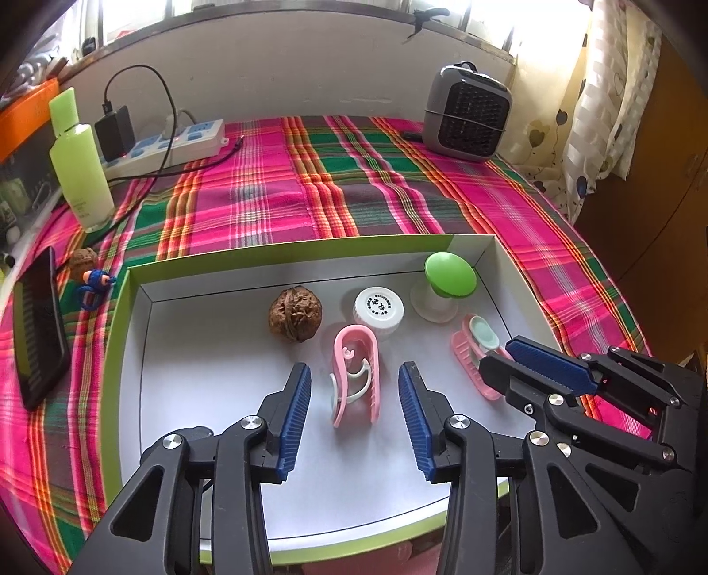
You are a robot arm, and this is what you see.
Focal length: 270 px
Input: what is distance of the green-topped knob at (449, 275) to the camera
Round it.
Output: 15cm.
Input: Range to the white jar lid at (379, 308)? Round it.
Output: 14cm.
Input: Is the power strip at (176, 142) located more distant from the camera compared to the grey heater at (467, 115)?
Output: No.
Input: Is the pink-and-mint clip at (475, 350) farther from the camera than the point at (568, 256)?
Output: No.
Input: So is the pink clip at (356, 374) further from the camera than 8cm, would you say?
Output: Yes.
